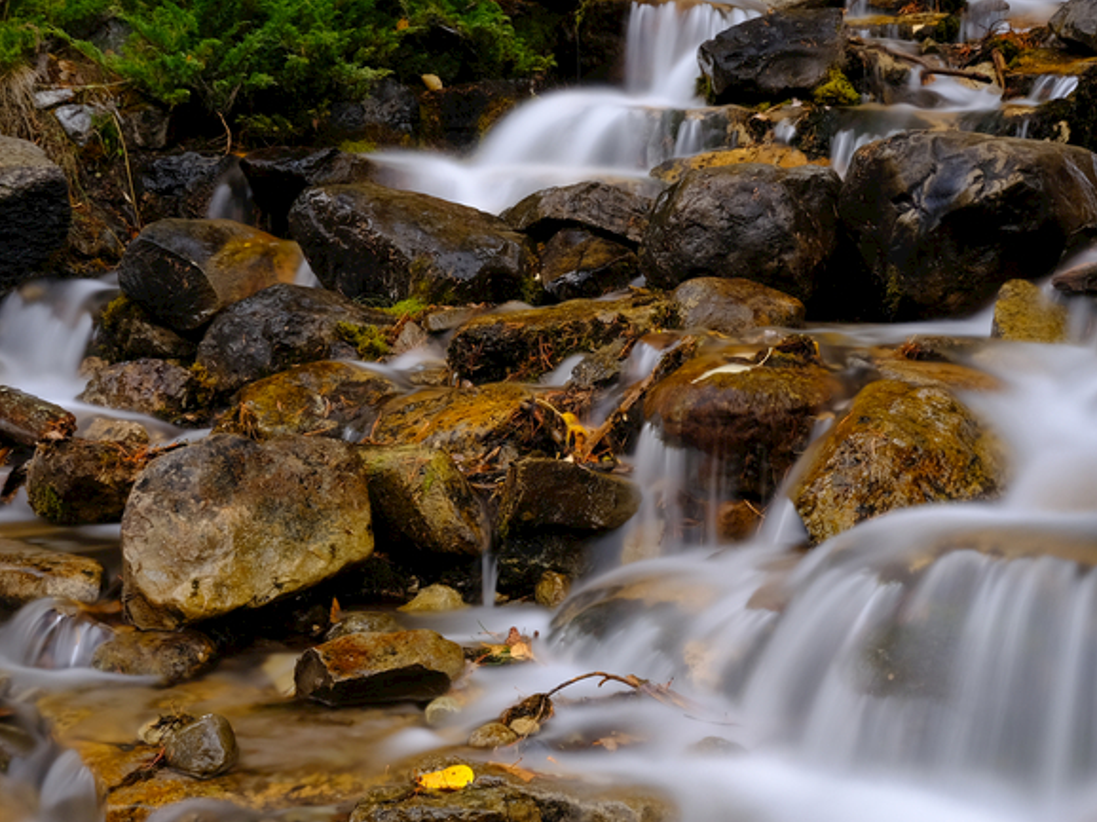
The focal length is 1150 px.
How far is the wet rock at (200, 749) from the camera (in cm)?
363.5
